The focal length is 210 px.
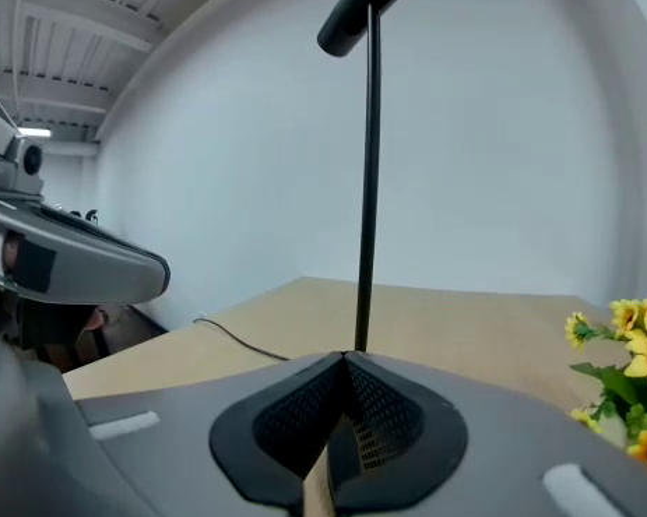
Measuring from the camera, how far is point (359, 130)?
63.5cm

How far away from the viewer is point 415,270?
623mm

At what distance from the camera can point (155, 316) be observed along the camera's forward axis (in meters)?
1.69

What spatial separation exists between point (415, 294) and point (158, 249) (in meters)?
1.77

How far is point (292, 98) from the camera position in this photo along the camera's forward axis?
2.380ft

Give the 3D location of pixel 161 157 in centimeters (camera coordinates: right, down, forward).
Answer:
(-119.1, -71.6, 124.9)

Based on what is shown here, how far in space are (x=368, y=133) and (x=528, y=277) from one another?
68.3 centimetres

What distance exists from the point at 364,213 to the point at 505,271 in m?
0.62

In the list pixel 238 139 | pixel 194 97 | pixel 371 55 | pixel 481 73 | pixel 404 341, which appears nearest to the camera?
pixel 371 55

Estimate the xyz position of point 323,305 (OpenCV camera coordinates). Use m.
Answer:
(-0.001, 0.117, 0.522)

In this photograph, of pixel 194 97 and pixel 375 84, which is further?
pixel 194 97

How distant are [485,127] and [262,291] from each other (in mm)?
1047

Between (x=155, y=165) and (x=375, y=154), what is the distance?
1866 millimetres

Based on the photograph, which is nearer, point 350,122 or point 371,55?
point 371,55

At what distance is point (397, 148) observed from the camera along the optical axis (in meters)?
0.59

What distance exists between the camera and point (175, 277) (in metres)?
1.34

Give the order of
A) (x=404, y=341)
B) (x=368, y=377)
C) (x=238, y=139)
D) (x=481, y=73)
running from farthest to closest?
(x=238, y=139) > (x=481, y=73) > (x=404, y=341) > (x=368, y=377)

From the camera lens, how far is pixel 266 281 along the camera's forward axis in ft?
3.01

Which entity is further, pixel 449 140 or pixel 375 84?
pixel 449 140

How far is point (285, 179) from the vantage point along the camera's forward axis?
792 millimetres

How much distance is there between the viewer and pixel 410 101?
54.6 cm

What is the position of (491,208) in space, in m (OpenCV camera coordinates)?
(0.485, -0.143, 0.495)

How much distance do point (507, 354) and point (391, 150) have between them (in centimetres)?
61.9
